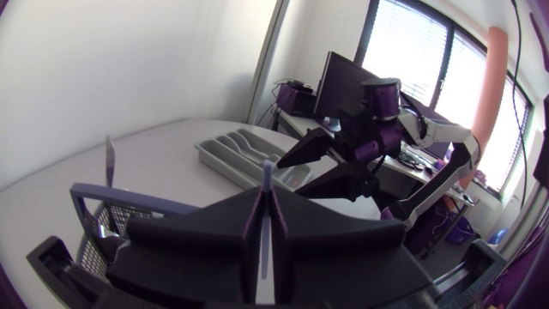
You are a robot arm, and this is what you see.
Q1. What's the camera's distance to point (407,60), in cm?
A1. Point (407,60) has a depth from the camera of 175.9 cm.

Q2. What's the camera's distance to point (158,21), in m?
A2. The range from the camera to point (158,21) is 0.540 m.

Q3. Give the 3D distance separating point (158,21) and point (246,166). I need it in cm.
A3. Measured point to point, point (158,21) and point (246,166) are 63.3 cm apart.

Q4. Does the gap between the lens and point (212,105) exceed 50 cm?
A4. Yes

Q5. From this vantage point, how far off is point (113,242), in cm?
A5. Point (113,242) lies at roughly 19.4 cm from the camera.

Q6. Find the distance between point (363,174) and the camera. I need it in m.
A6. From the lens, point (363,174) is about 0.219 m away.

